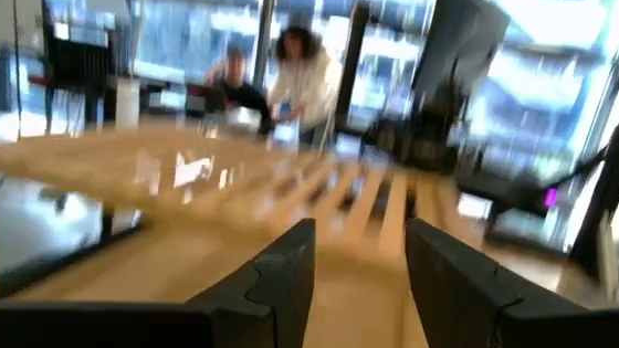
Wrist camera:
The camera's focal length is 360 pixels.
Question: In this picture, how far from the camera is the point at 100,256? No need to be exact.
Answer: 43 cm

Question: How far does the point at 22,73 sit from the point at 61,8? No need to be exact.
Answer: 58 cm

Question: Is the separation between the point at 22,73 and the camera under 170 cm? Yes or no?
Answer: no

